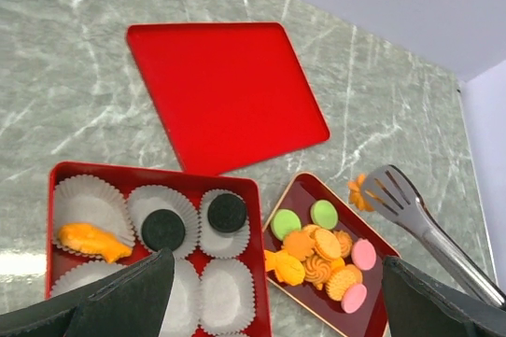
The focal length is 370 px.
What is the Euclidean distance from the gripper fingertips to the orange cookie at (328,248)? Answer in cm. Format: JSON
=> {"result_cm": 33.4}
whats the distance gripper tips -> the pink cookie at (363,255)
Answer in cm. Format: JSON
=> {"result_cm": 40.0}
Is the gripper going to be short of the tray at (363,327) even after moving 30 centimetres in the direction it points? Format: JSON
=> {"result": false}
Which way to the tray at (363,327) from the tool tip, left or right? Format: JSON
=> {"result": "right"}
